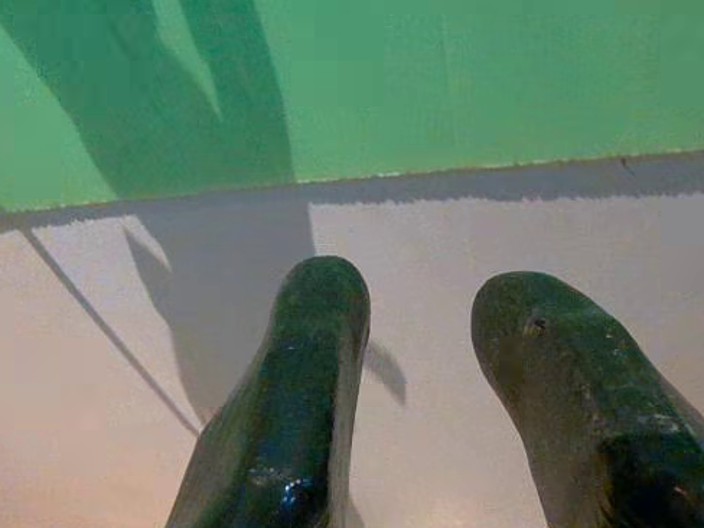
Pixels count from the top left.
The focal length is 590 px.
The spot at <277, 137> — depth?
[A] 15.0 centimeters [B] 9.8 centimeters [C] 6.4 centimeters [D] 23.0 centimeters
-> D
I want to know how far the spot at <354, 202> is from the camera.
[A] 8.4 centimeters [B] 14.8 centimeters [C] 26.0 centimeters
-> C
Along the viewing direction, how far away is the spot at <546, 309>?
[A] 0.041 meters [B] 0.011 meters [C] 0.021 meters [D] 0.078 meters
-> D
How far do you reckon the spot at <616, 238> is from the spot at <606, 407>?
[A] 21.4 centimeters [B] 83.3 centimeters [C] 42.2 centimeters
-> A
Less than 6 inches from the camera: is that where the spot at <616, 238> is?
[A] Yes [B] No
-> B
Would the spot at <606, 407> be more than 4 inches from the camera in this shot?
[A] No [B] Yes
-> A
